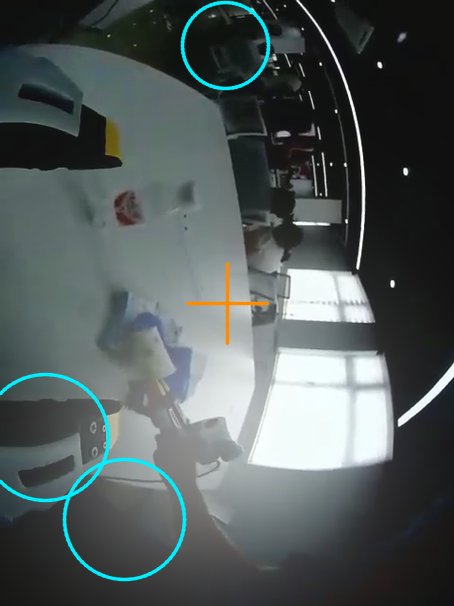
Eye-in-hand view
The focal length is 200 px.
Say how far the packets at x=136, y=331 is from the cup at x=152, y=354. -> My estimate is 1.9 inches.
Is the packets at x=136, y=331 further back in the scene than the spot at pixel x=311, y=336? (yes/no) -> no
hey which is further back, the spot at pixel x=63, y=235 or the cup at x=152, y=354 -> Probably the cup at x=152, y=354.
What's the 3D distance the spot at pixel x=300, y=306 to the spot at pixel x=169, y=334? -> About 136.3 inches.
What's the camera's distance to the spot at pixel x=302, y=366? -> Somewhere near 99.3 inches.
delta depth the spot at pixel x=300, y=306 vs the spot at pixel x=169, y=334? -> Estimated 119.6 inches.
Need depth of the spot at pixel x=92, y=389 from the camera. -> Estimated at 10.0 inches.
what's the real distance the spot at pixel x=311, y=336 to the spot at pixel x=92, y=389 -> That's roughly 121.3 inches.
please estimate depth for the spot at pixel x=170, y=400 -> 11.8 inches.
